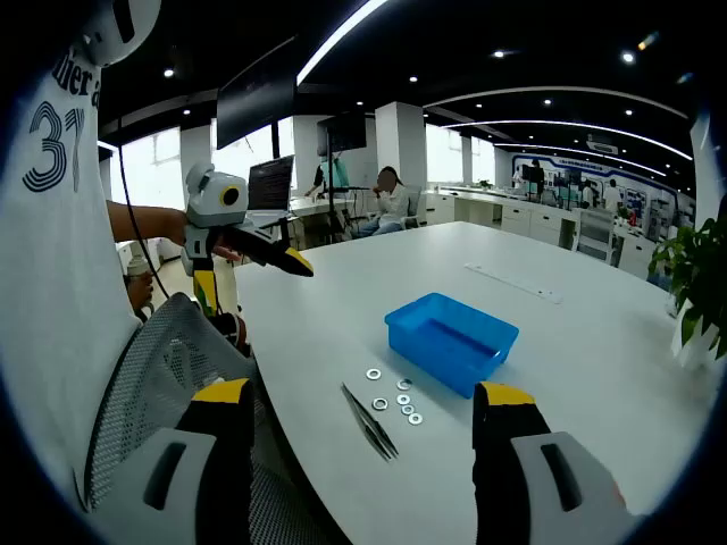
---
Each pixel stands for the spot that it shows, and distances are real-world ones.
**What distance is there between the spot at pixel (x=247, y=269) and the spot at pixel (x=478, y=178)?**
~6249mm

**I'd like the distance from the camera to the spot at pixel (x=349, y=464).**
~184mm

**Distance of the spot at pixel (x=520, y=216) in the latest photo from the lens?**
~2189mm

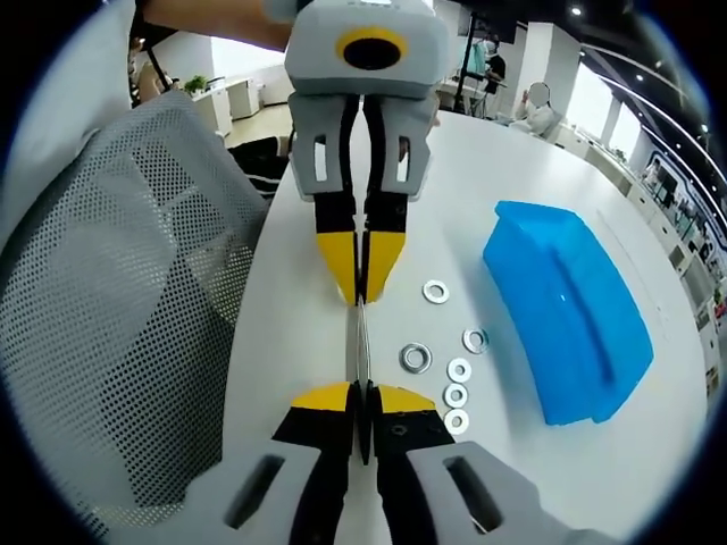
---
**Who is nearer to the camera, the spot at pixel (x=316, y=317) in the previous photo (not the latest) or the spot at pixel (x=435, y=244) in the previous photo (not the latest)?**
the spot at pixel (x=316, y=317) in the previous photo (not the latest)

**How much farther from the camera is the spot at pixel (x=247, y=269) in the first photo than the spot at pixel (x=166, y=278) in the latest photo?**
563mm

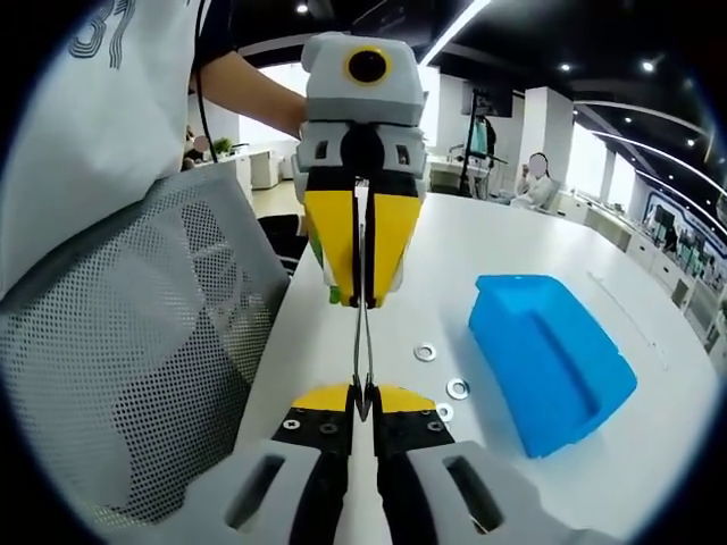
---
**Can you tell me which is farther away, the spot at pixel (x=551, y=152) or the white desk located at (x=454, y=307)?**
the spot at pixel (x=551, y=152)

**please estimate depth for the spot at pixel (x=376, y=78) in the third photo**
~110mm

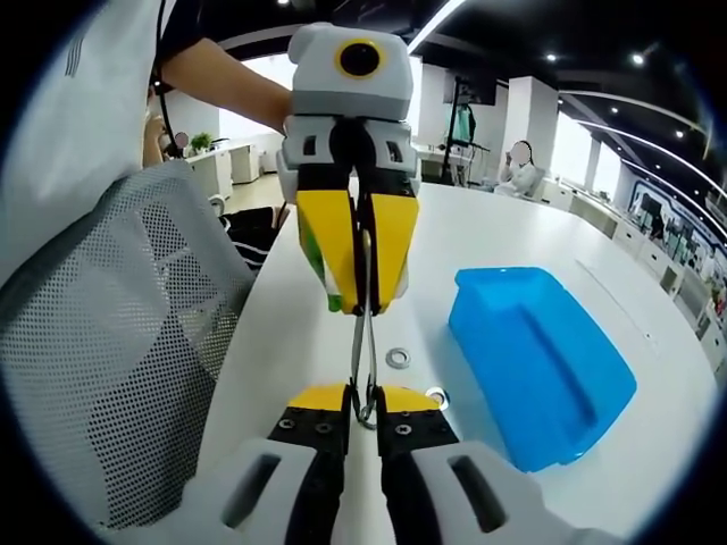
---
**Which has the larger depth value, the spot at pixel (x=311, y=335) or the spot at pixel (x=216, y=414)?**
the spot at pixel (x=311, y=335)

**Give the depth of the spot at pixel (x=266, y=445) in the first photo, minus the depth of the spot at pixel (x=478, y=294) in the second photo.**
47mm

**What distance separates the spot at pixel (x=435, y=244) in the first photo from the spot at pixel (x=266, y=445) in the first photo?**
~802mm

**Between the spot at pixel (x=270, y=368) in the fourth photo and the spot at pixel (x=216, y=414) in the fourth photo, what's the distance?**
~56mm

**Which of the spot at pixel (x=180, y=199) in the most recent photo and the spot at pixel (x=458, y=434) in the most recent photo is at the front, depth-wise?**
the spot at pixel (x=458, y=434) in the most recent photo

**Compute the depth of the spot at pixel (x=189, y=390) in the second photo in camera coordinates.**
~122mm

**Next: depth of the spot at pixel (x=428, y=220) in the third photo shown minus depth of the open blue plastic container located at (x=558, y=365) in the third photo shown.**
~310mm

